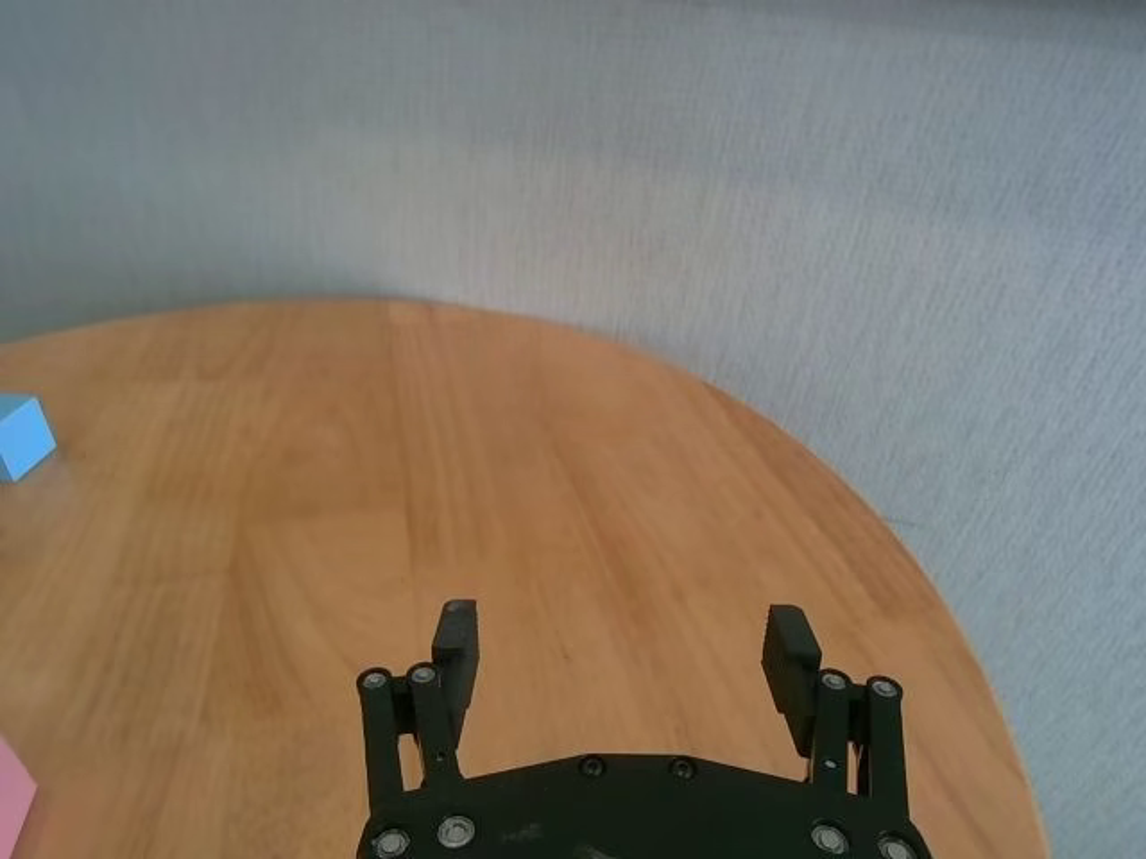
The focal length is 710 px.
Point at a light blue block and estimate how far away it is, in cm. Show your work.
Pixel: (25, 433)
Edge pixels: (27, 396), (27, 471)
Size in the image = 471 − 396 = 75 px
True size ≈ 3.7 cm
Depth = focal length × true size ÷ size in the image = 710 × 3.7 ÷ 75 = 35.0 cm
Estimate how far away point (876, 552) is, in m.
0.336
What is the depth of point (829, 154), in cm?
41.7
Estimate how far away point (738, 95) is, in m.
0.412
